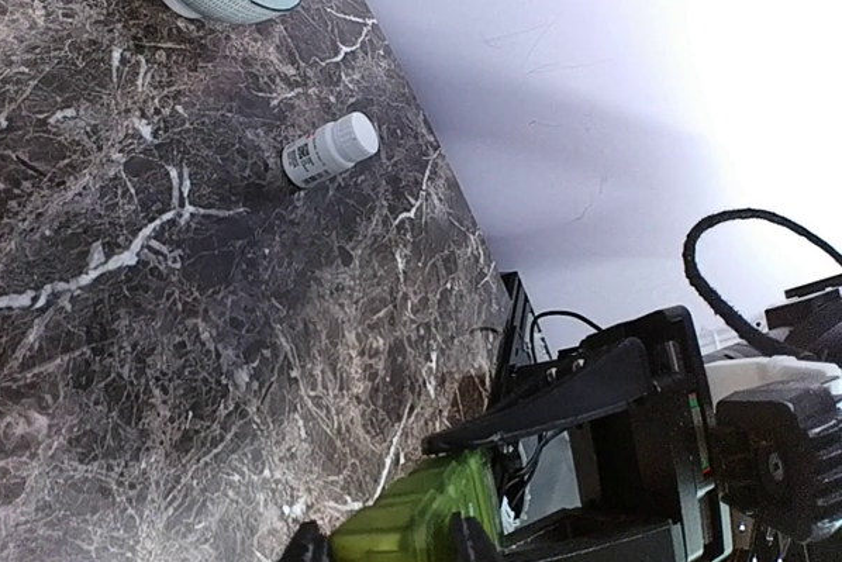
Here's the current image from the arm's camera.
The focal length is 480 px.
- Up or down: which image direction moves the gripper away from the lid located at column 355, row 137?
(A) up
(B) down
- B
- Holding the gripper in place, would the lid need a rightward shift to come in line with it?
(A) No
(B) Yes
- B
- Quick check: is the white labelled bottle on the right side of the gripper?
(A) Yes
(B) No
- B
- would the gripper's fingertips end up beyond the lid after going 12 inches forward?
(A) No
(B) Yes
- B
